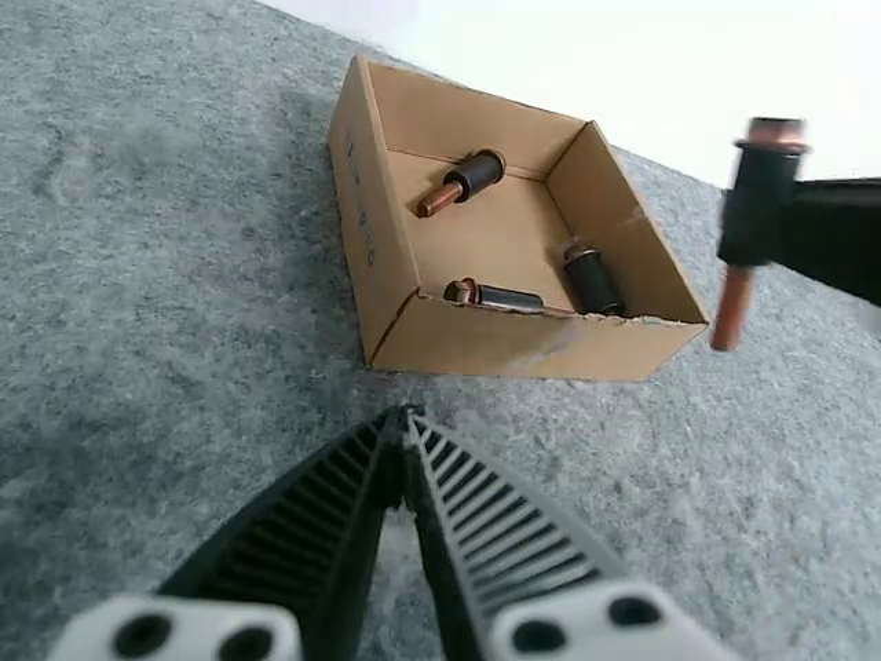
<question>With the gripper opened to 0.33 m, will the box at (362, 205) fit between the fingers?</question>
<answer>Yes</answer>
